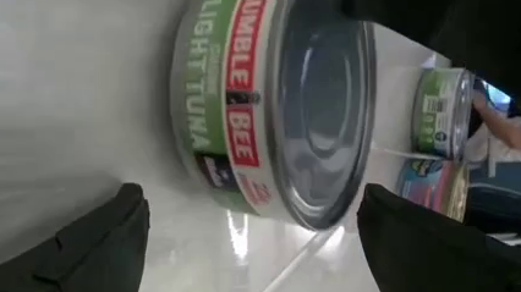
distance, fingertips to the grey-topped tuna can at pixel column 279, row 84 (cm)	3.5
